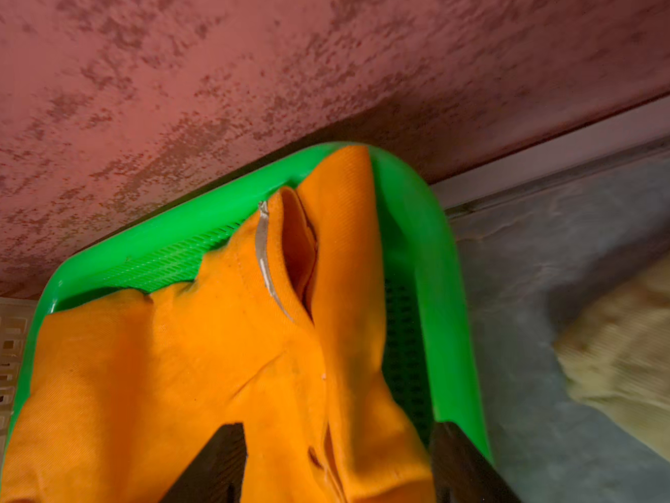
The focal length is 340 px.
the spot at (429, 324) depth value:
13.5 centimeters
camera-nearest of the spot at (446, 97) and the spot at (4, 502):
The spot at (446, 97)
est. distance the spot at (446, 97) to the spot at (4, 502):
40.9 centimeters
